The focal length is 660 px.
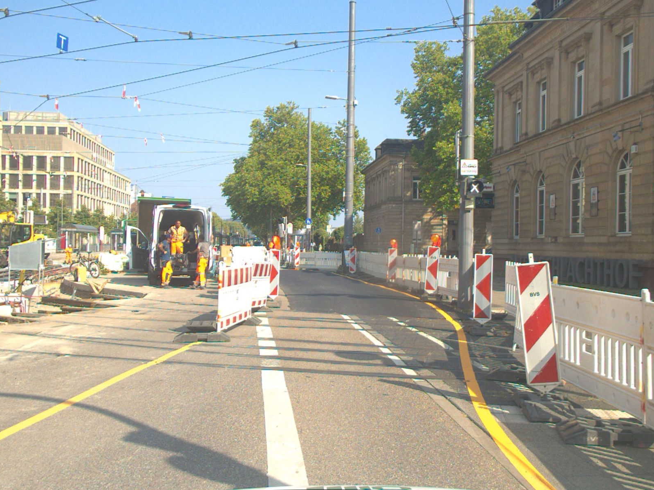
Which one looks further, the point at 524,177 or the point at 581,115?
the point at 524,177

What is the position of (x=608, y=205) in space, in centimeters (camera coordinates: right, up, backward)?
(978, 132, -2299)

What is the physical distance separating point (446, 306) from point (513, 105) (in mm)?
21703

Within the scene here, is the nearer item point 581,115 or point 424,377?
point 424,377

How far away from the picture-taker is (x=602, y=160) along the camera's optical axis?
922 inches

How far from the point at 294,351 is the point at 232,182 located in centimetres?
7164

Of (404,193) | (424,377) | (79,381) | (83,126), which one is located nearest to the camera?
(79,381)

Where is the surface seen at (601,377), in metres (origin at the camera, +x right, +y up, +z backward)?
(2.47, -1.14, -5.96)

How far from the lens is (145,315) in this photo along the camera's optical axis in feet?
42.4

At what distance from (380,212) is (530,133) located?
37604 millimetres

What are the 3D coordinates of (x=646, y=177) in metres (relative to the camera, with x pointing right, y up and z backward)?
(10.01, 2.02, -20.69)

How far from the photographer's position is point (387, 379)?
708cm

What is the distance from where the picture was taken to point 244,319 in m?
11.9

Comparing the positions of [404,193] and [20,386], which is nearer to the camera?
[20,386]

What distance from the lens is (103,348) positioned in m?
8.80

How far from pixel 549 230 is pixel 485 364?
20903 mm

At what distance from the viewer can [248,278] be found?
1174 centimetres

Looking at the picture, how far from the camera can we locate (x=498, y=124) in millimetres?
35446

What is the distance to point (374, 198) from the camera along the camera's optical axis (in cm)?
7229

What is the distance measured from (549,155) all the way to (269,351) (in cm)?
2211

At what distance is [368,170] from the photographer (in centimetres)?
7567

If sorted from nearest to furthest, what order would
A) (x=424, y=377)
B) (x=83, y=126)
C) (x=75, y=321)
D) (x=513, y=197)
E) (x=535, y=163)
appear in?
(x=424, y=377)
(x=75, y=321)
(x=83, y=126)
(x=535, y=163)
(x=513, y=197)

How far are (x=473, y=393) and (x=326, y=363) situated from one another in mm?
2081
